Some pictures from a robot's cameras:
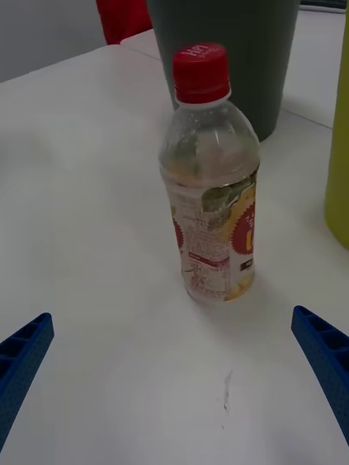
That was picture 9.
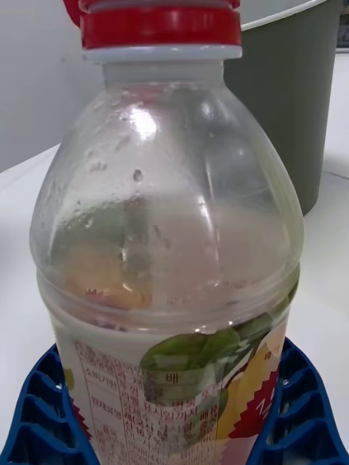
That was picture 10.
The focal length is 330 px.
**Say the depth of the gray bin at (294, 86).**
approx. 11.3 in

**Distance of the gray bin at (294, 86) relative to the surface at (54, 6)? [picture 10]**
approx. 47.5 in

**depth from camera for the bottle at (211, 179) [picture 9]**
approx. 7.9 in

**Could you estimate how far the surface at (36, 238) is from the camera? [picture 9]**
approx. 15.7 in

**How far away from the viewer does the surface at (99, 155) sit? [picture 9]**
approx. 20.3 in

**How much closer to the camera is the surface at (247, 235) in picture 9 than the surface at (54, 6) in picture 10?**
34.5 in

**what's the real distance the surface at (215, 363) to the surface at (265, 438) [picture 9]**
approx. 2.5 in

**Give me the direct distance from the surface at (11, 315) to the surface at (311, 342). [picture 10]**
approx. 13.7 in

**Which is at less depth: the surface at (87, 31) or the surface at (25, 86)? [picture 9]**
the surface at (25, 86)

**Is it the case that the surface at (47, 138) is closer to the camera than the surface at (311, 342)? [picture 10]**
no

